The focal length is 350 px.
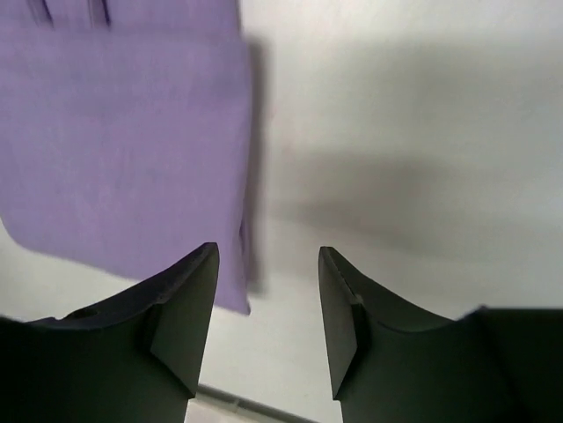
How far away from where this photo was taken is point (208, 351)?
1.091 feet

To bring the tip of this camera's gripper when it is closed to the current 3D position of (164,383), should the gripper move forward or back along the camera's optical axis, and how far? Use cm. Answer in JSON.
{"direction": "back", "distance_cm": 5.7}

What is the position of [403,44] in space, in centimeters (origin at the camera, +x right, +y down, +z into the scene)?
(5.3, -7.5, 15.0)

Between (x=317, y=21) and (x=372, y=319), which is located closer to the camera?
(x=372, y=319)

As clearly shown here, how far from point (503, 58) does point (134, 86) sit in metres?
0.19

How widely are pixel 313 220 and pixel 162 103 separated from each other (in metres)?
0.12

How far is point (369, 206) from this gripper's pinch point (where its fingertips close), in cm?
7.6

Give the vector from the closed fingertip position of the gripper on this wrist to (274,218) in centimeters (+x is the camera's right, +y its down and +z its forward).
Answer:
(0.2, -1.5, 7.3)

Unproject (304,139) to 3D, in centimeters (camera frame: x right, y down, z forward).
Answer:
(1.3, -4.2, 18.8)

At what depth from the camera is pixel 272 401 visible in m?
0.34

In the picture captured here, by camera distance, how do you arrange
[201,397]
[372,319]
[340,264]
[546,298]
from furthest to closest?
[201,397]
[546,298]
[340,264]
[372,319]

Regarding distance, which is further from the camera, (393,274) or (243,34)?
(393,274)

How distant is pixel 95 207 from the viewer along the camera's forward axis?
0.916 ft

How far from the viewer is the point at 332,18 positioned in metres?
0.15

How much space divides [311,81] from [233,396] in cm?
32.8

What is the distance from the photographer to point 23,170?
28.8 centimetres

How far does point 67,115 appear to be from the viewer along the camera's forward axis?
0.782ft

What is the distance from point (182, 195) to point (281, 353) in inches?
6.25

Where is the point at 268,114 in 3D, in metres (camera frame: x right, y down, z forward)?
(-0.007, -0.056, 0.188)

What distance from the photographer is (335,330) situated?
12.2 centimetres

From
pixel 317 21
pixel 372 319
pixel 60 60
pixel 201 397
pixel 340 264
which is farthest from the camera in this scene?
pixel 201 397

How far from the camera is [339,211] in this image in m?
0.20

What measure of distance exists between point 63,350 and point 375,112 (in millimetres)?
158

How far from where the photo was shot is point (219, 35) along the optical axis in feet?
0.57

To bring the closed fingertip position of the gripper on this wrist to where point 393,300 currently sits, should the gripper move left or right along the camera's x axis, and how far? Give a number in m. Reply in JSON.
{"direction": "right", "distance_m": 0.035}

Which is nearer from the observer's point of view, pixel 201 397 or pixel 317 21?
pixel 317 21

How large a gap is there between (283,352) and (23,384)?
0.27 m
